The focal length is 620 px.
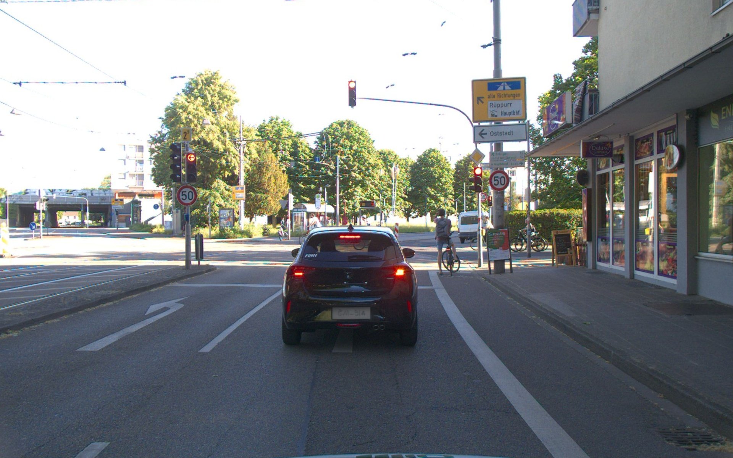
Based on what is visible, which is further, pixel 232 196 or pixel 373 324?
pixel 232 196

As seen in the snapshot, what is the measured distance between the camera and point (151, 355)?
695 cm

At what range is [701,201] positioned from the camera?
428 inches

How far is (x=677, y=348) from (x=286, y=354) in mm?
4437

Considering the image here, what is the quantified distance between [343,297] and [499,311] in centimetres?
423

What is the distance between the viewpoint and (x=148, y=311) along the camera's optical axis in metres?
10.5

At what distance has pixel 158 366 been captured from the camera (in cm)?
649

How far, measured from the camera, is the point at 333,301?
23.6 feet

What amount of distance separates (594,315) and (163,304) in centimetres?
736

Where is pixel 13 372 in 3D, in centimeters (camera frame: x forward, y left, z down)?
(622, 363, 142)

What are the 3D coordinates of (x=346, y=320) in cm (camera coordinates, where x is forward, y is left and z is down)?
(719, 30, 105)

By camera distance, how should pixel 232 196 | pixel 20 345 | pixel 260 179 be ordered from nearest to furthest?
pixel 20 345 → pixel 232 196 → pixel 260 179

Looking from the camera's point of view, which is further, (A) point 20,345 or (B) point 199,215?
(B) point 199,215

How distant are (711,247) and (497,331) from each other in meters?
5.00

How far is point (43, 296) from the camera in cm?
1242

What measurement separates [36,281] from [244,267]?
20.3 ft

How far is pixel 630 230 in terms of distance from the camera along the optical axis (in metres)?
14.1

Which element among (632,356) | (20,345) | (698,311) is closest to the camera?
(632,356)

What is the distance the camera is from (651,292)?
11279 millimetres

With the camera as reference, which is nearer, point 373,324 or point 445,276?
point 373,324

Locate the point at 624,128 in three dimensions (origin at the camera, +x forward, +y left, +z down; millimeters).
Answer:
(13235, -5411, -1990)

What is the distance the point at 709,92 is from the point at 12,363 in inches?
401

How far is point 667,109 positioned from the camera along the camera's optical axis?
36.2 ft
